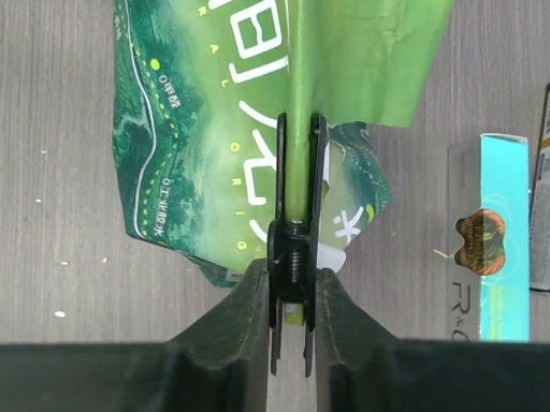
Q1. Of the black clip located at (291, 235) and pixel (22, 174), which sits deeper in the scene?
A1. pixel (22, 174)

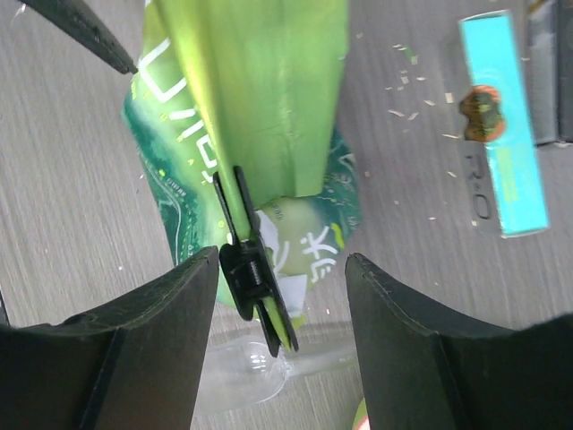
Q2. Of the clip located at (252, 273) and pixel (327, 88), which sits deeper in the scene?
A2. pixel (327, 88)

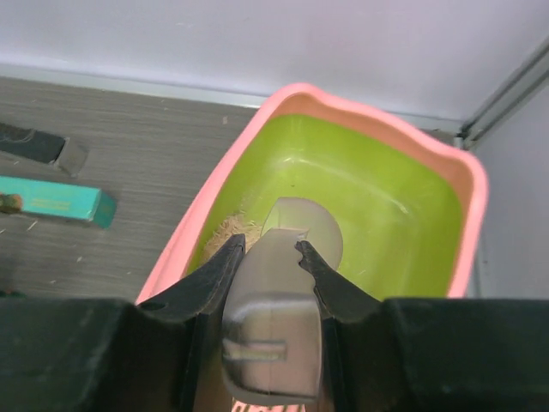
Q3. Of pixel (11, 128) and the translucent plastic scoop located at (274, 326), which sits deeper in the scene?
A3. pixel (11, 128)

